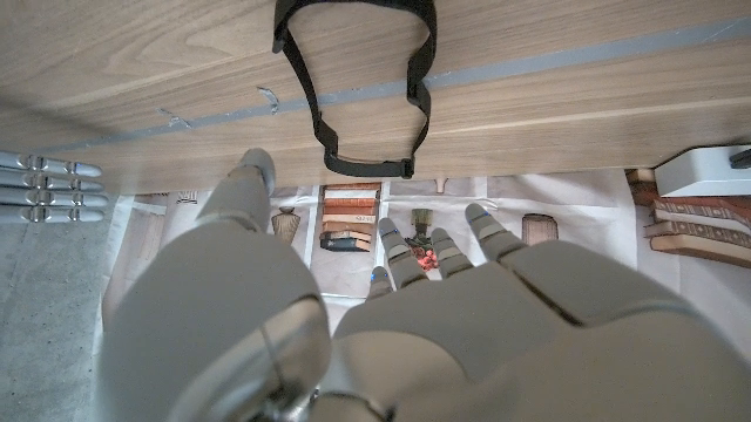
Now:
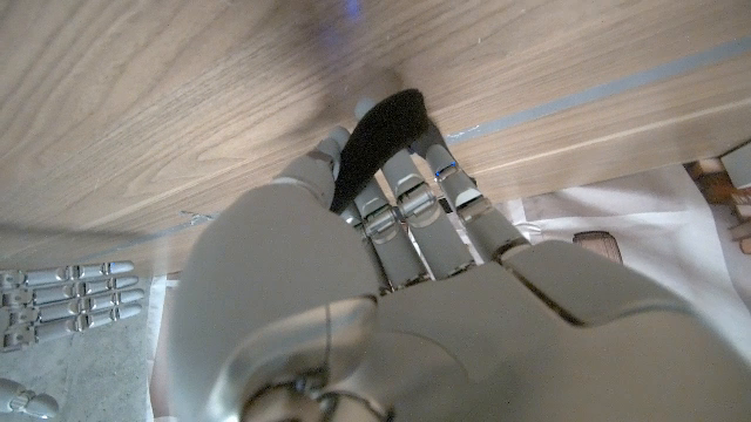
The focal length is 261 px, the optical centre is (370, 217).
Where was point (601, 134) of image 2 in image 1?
[556, 113]
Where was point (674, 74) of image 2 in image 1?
[613, 58]
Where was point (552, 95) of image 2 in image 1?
[514, 53]
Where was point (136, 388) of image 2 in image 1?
[88, 301]
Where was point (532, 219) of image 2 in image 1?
[491, 196]
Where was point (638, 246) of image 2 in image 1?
[574, 233]
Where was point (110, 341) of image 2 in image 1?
[65, 249]
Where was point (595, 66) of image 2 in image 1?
[550, 29]
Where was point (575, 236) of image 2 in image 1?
[525, 216]
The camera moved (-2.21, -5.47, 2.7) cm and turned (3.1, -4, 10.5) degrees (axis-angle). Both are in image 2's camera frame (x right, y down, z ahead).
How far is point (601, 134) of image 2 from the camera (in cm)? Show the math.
In image 1: (556, 113)
Lens distortion: small, but non-square pixels can throw off triangulation
Depth by eye ≈ 26.1 cm
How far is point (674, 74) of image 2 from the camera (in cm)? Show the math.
In image 1: (613, 58)
Lens distortion: small, but non-square pixels can throw off triangulation
Depth by eye ≈ 18.9 cm
